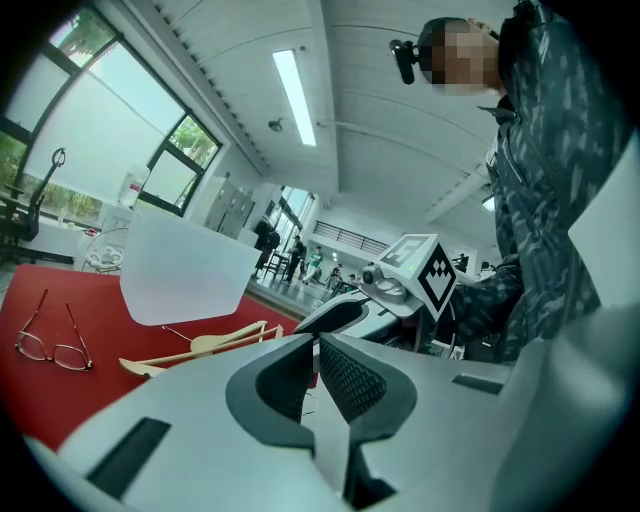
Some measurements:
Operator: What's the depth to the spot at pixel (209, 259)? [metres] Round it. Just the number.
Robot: 0.3
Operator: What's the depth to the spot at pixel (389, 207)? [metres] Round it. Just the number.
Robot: 3.1
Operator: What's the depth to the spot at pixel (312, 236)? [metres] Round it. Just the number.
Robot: 4.7
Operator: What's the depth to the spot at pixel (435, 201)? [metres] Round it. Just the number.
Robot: 2.4
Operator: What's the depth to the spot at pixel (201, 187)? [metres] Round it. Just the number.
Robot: 2.2
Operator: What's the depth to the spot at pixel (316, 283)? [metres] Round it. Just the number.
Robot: 4.7
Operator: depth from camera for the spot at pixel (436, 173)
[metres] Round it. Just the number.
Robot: 1.8
